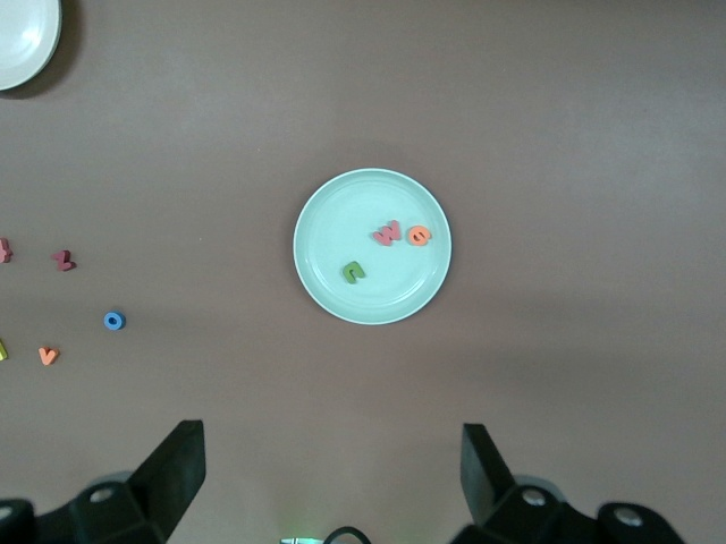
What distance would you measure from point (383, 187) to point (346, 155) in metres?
0.062

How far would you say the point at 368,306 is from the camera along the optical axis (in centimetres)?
58.2

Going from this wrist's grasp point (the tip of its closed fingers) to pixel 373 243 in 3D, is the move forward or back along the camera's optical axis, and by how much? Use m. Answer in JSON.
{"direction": "forward", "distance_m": 0.405}

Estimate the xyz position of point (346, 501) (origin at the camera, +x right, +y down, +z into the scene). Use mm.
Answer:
(-29, 345, 660)

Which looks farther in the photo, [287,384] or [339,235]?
[287,384]

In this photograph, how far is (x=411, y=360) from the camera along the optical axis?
1.995 feet

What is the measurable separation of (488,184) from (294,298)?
29.4 cm

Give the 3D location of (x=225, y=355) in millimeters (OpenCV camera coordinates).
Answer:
(-197, 115, 615)

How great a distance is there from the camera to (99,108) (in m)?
0.549

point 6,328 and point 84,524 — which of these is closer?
point 84,524

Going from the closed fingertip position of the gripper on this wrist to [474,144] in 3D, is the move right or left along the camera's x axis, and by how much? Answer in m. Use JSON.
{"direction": "right", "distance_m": 0.146}

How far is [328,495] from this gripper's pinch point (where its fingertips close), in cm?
56.8

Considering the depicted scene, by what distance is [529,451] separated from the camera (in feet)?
2.074

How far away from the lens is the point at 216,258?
0.586m

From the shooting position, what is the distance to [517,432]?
626mm

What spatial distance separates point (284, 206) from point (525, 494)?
505 millimetres

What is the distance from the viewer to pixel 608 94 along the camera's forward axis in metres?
0.530

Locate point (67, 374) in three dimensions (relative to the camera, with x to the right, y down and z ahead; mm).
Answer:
(-431, 146, 628)

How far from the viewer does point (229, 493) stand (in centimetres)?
66.4

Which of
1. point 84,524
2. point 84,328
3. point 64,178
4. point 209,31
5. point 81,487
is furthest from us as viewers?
point 81,487

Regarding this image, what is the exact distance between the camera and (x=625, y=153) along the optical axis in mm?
543

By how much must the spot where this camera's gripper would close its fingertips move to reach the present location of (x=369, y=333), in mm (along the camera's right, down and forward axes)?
(15, 22, 438)

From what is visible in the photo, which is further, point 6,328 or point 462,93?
point 6,328

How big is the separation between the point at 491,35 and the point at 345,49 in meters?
0.175

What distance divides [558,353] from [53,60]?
0.751 meters

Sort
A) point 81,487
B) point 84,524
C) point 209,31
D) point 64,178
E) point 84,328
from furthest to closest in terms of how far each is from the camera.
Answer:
1. point 81,487
2. point 84,328
3. point 64,178
4. point 209,31
5. point 84,524

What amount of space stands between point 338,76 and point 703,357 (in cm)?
61.4
